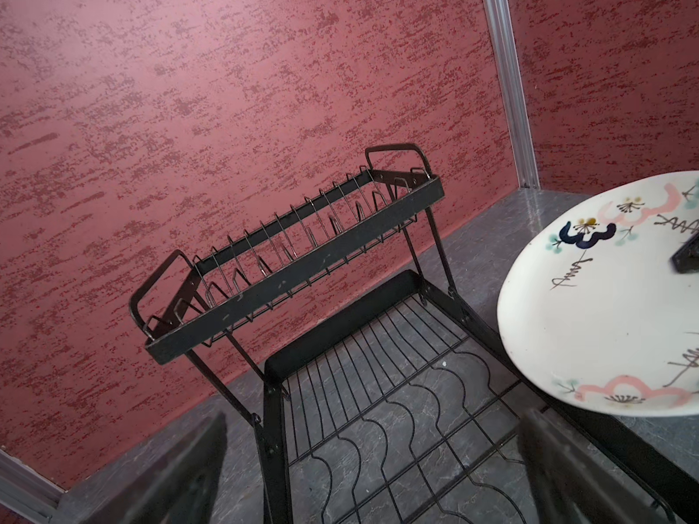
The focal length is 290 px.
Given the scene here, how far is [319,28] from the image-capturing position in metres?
0.517

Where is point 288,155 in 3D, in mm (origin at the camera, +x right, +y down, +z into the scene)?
(-110, -185, 558)

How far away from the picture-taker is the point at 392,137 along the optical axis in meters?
0.611

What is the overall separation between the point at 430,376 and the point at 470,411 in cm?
6.7

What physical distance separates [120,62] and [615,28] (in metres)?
0.776

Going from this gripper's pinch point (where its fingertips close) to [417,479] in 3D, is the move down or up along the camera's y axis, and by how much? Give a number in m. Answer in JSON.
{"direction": "down", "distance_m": 0.148}

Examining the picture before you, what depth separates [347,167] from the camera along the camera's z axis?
59.9 cm

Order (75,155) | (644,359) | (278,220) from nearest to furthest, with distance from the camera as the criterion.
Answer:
1. (644,359)
2. (278,220)
3. (75,155)

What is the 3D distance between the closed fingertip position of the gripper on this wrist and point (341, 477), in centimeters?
28.2

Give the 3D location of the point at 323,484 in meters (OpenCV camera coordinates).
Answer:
(-0.027, 0.226, 0.325)

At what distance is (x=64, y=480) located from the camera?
597 millimetres

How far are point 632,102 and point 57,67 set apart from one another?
0.899 m

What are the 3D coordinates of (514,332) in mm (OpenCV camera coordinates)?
(148, 59, 252)

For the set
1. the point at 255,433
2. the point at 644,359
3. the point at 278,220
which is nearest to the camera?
the point at 644,359

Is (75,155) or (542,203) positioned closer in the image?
(75,155)

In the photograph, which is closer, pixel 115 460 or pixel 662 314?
pixel 662 314

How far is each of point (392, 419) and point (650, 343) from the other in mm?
256

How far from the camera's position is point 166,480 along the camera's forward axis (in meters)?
0.072

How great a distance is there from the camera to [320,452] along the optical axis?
0.359 metres

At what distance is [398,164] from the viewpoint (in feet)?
2.077

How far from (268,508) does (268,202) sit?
437 millimetres

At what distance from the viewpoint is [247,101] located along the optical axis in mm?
515

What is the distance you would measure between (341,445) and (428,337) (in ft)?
0.576

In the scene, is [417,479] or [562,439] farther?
[417,479]

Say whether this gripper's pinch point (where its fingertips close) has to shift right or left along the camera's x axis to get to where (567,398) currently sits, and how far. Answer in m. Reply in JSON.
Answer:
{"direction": "right", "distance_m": 0.141}

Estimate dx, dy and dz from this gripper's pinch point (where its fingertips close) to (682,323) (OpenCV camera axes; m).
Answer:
(0.206, -0.013, 0.078)

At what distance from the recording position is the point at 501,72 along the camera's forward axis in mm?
646
